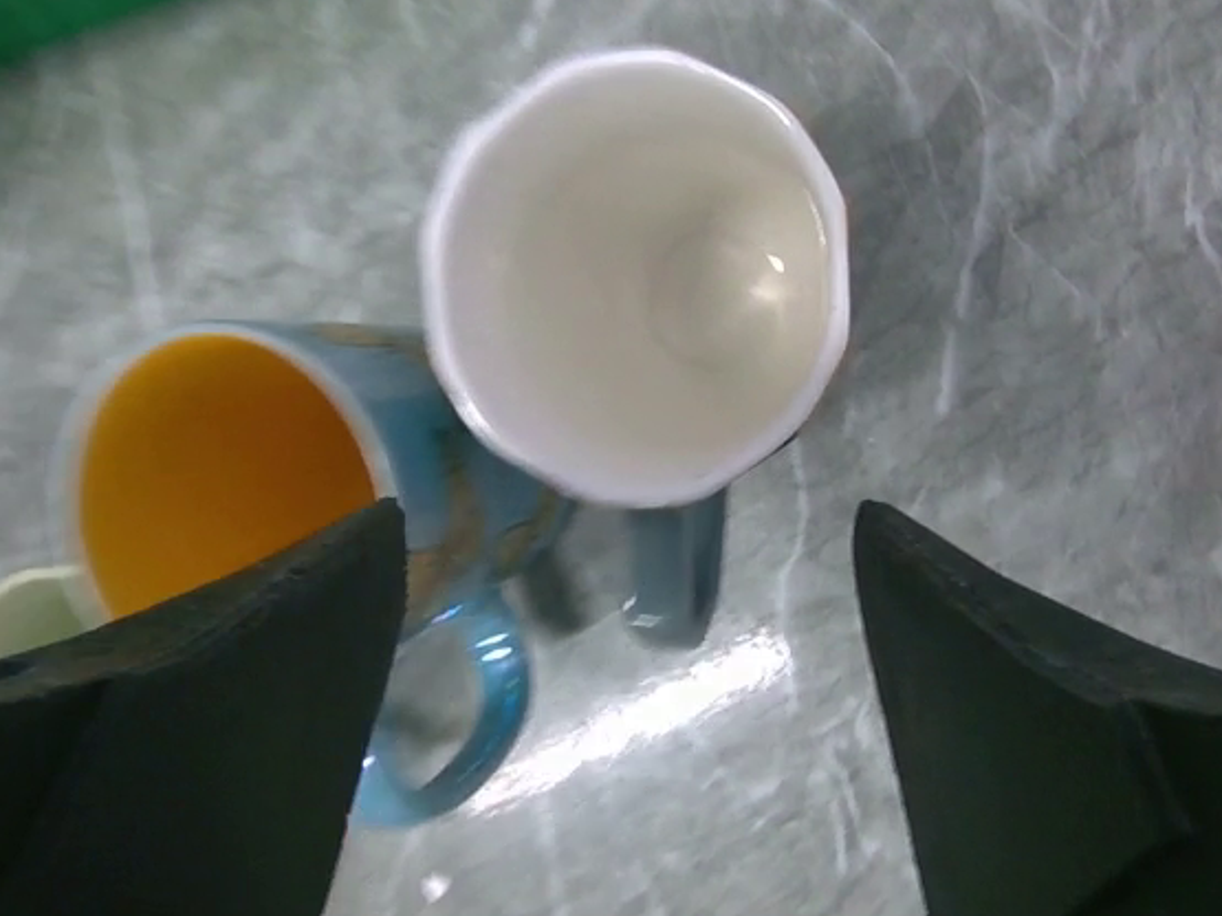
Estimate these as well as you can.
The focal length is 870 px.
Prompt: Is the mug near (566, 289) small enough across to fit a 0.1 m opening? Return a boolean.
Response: true

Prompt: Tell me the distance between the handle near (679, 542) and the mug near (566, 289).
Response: About 6.3 cm, straight-line.

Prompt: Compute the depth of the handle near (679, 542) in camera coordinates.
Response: That's 17.7 cm.

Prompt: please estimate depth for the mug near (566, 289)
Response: Close to 19.7 cm.

